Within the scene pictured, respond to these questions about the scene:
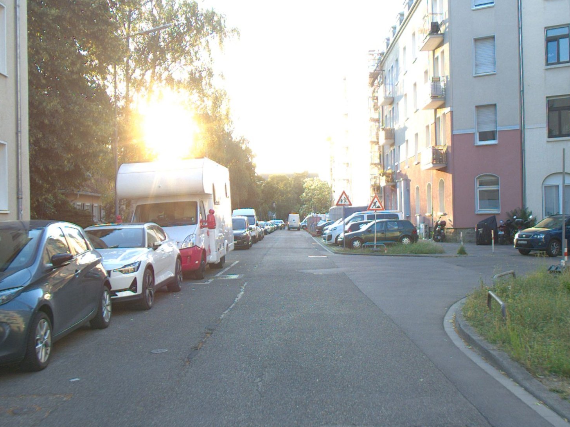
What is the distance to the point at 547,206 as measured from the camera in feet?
104

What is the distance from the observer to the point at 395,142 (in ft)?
175

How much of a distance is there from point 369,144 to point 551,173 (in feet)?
94.3

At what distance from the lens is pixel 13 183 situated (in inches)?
611

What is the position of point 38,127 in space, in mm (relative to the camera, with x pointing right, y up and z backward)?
(-8239, 2752, -21481)

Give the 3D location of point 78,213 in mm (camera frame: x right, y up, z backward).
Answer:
(-12644, 19, -39231)

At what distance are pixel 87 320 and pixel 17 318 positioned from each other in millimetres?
2106

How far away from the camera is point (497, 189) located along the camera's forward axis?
3337cm

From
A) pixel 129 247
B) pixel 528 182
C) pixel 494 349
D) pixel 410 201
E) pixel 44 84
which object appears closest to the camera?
pixel 494 349

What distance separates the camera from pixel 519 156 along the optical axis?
32465 millimetres

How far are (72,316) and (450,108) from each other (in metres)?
29.8

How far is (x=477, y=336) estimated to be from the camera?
779cm

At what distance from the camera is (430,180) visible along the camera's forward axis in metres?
40.2

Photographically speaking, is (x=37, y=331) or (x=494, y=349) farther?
(x=494, y=349)

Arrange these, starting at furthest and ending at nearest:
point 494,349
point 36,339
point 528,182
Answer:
point 528,182
point 494,349
point 36,339

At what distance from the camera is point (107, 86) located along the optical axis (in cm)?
2674

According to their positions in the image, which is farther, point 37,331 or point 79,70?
point 79,70

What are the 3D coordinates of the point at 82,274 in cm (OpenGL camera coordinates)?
(-260, -75, -825)

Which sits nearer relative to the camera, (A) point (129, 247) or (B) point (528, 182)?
(A) point (129, 247)

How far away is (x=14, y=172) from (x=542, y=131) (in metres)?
25.9

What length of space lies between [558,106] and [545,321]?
30408mm

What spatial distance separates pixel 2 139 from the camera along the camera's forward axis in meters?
15.0

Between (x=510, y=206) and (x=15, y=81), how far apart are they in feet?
82.6
